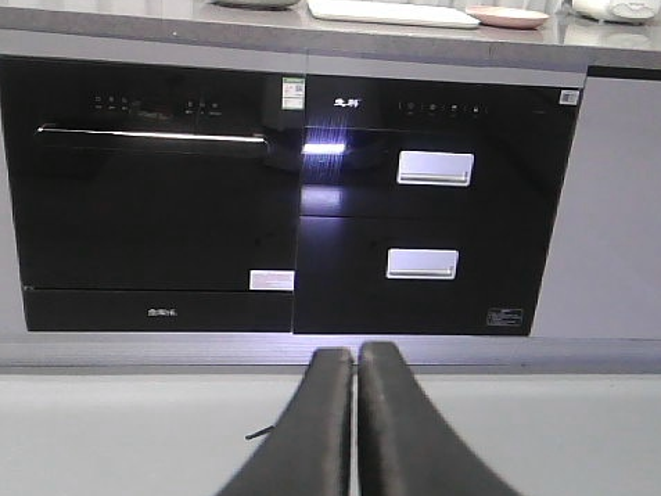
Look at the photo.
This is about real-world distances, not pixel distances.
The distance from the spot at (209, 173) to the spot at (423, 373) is 73cm.
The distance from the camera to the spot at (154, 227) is 149cm.
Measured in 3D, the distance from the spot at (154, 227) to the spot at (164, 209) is 5cm.
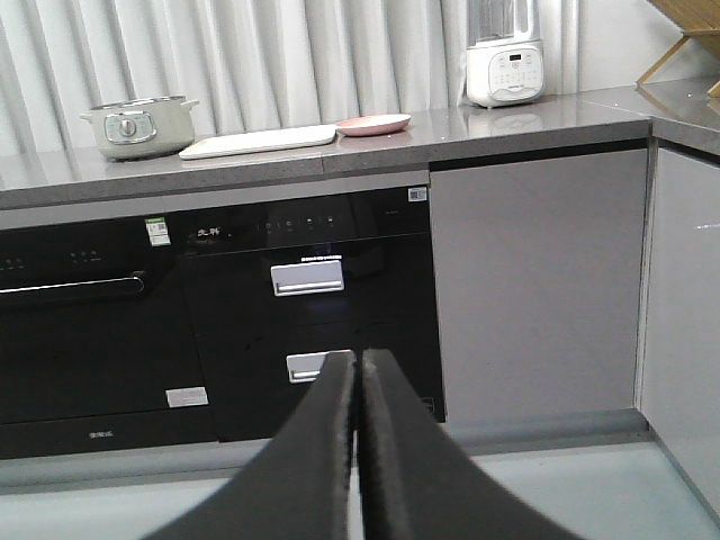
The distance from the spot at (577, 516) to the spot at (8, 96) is 202cm.
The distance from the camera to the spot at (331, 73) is 176cm.
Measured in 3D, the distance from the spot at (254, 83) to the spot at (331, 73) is 24cm.
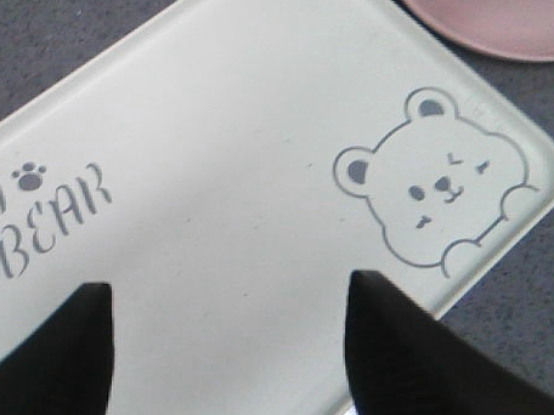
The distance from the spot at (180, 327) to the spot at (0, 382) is 28cm.
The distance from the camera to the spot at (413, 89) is 41cm.
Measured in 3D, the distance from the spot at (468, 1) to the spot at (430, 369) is 41cm.
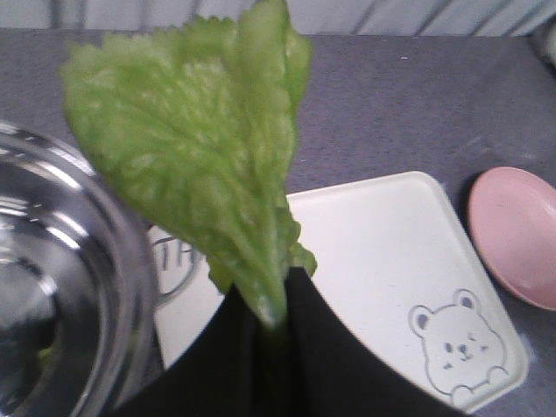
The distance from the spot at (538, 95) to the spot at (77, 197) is 80cm.
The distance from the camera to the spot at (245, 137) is 11cm.
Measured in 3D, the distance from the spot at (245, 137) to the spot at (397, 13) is 66cm.
